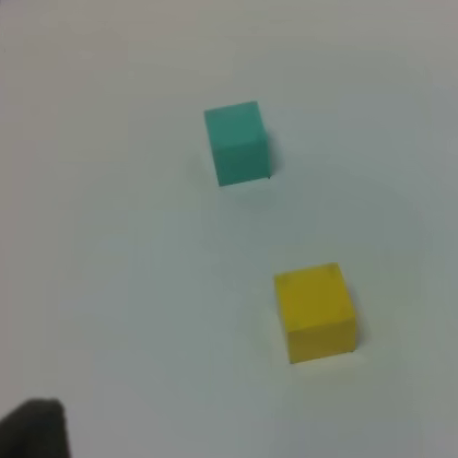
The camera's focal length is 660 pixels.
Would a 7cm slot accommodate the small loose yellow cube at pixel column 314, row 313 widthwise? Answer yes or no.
Yes.
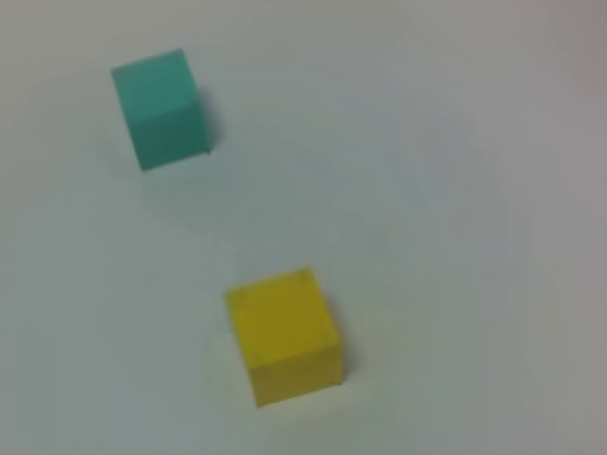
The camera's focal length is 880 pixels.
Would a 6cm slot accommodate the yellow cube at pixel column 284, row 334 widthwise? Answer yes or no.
Yes.
